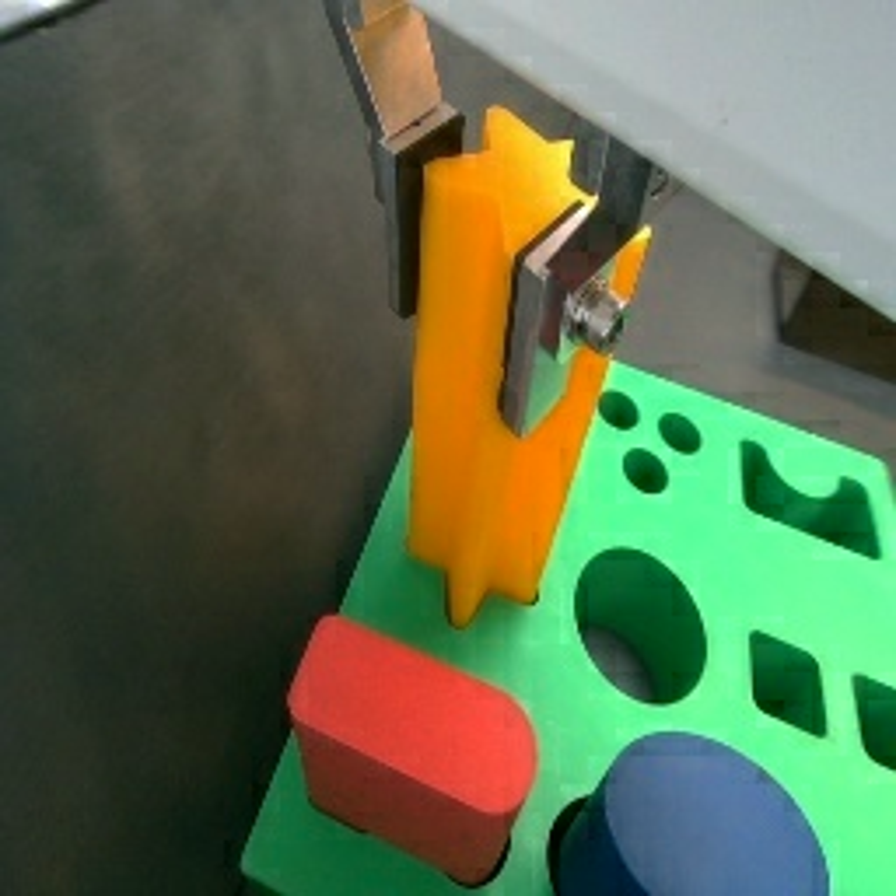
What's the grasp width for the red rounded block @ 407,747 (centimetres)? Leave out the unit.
6
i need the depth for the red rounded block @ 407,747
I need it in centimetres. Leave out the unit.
14
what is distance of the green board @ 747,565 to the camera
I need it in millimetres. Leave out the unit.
239
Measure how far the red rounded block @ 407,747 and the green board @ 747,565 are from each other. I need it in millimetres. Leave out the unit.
176
